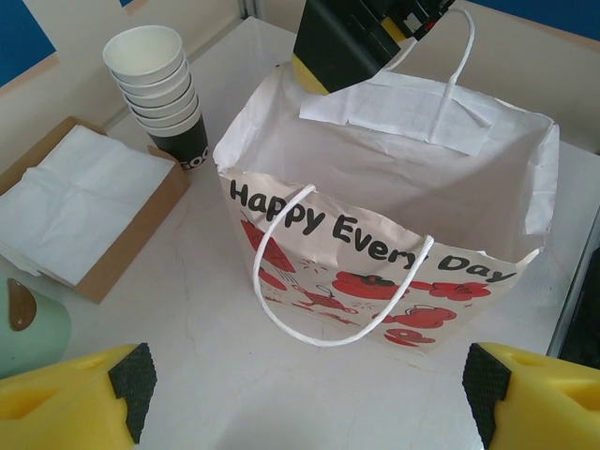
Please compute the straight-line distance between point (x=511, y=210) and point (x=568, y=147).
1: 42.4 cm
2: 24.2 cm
1: 42.4 cm
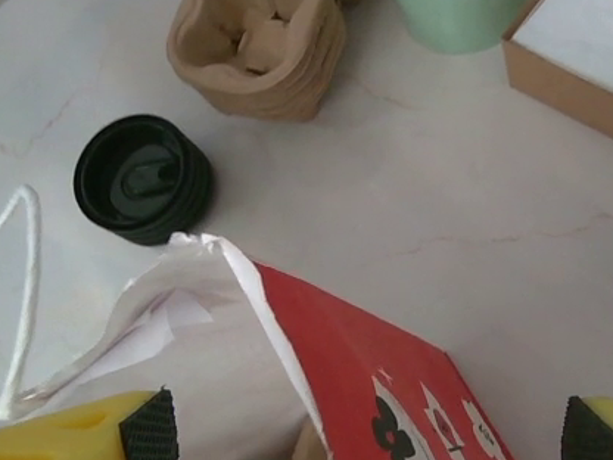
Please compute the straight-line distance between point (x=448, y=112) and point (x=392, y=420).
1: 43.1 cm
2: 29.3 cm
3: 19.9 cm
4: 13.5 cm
2: 29.3 cm
